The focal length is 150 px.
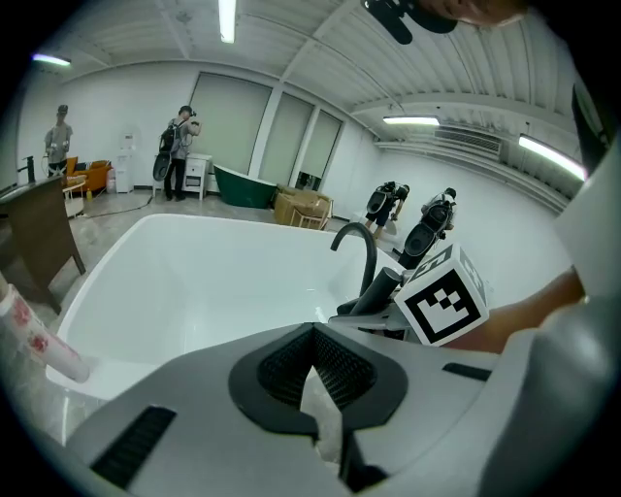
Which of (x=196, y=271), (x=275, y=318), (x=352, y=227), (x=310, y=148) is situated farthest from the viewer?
(x=310, y=148)

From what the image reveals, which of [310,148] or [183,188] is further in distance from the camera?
[310,148]

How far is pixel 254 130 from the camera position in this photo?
2.489 m

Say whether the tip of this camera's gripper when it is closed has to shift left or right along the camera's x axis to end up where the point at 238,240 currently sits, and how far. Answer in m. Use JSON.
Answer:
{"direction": "left", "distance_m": 0.401}

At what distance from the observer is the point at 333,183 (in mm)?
3793

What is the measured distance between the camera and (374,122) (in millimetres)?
2803

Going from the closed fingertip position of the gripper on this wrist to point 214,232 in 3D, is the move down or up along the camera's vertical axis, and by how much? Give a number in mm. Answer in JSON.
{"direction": "up", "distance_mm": 139}

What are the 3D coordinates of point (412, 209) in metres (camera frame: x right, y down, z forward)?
(2.491, -0.969, 3.079)

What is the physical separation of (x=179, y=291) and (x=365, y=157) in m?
4.733

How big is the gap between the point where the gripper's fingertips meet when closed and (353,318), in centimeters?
10.8

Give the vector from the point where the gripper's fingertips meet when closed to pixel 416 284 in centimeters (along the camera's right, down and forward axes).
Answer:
(8.9, -2.1, 0.5)

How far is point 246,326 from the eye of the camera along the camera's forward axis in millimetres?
782

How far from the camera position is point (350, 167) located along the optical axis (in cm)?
367.8

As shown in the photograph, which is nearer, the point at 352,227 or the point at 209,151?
the point at 352,227

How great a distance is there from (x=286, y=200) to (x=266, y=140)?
1.686m

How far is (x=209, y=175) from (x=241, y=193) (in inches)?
38.34

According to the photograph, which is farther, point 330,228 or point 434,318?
point 330,228

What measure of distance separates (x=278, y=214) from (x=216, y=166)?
1.411m

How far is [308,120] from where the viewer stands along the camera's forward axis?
9.013ft

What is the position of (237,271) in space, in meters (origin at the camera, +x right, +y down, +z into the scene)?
(-0.434, 0.133, 0.815)

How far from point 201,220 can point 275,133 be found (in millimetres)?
3151

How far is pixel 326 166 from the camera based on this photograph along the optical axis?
354.4cm

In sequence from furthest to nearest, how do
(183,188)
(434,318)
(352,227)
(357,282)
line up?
(183,188) > (357,282) > (352,227) > (434,318)

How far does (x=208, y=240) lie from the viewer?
0.673 meters

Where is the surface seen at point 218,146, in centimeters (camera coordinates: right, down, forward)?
(-189.4, -213.7, 238.1)

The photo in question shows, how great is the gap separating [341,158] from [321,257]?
347.0 cm

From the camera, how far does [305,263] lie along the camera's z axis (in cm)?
103.3
